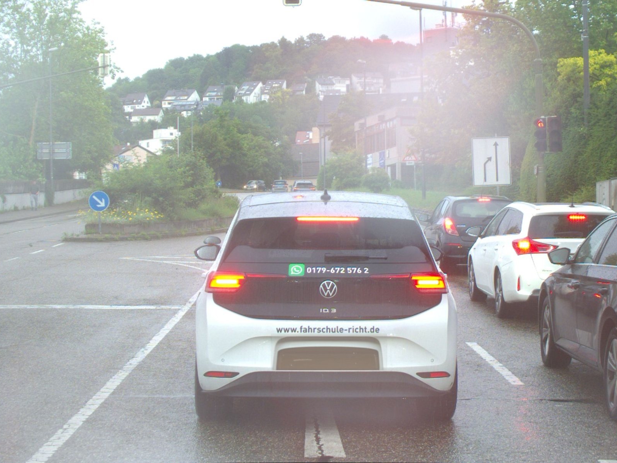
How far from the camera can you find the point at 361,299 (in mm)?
8334

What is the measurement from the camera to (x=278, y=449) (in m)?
8.21

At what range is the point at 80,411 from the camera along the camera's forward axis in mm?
9331

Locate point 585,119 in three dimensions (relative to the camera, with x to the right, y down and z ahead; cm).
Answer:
(744, -298, 3536)

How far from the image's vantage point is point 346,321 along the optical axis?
8263mm

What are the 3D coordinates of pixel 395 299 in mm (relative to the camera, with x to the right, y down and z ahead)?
(550, 427, 8347)

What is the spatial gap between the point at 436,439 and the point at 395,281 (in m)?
1.03

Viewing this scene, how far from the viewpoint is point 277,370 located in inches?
327

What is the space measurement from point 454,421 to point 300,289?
1293 mm

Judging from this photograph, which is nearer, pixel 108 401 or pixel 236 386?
pixel 236 386

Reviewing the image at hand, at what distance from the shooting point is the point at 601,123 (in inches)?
1340

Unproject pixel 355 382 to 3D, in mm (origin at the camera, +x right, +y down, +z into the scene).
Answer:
(297, 943, 8302)

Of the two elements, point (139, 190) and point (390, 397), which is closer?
point (390, 397)

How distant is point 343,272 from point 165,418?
1715 mm

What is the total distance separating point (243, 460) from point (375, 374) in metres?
0.98

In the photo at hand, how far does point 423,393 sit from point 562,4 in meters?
47.8

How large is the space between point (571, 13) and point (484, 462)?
49.2 meters

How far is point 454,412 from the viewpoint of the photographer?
27.6ft

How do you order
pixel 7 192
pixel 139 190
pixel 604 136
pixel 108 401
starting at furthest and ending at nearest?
pixel 7 192
pixel 139 190
pixel 604 136
pixel 108 401

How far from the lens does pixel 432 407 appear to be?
8.44 metres

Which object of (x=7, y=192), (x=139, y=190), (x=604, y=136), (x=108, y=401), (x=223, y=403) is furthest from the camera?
(x=7, y=192)

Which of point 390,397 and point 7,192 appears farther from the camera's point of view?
point 7,192

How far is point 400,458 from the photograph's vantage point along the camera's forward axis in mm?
8133
